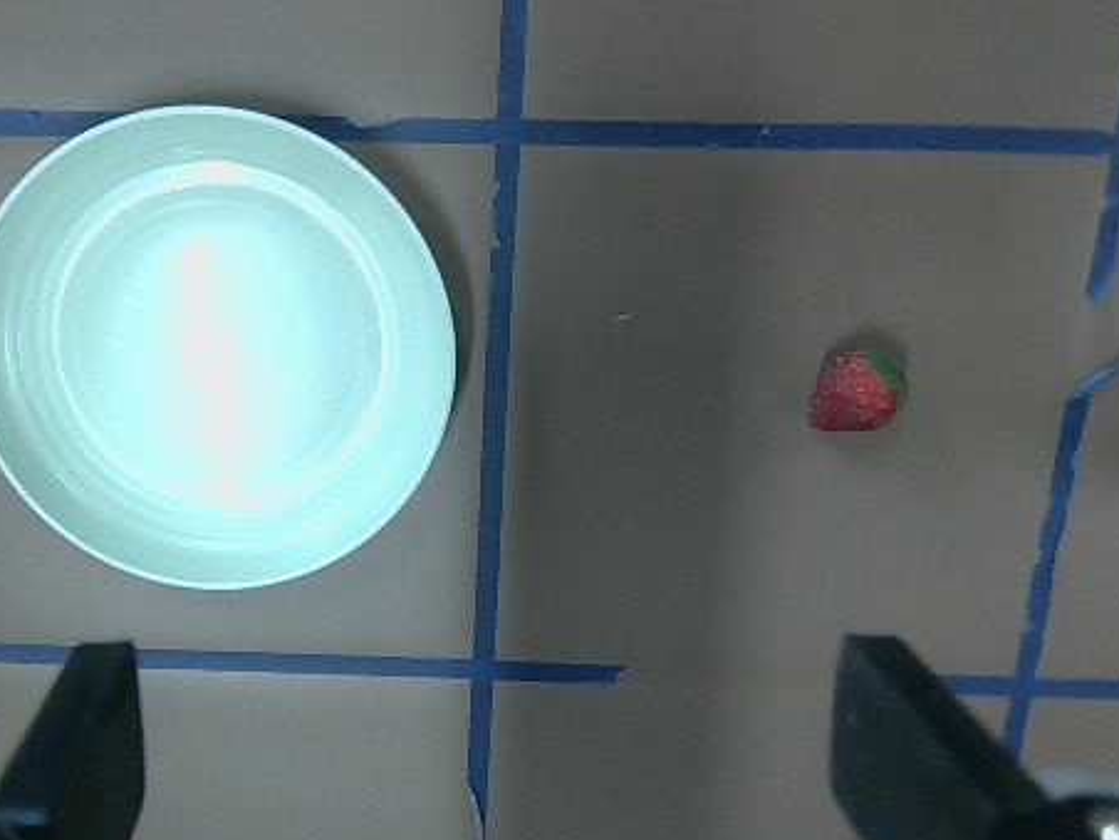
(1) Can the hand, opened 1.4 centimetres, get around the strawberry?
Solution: no
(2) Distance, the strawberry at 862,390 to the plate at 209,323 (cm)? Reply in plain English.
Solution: About 26.0 centimetres, straight-line.
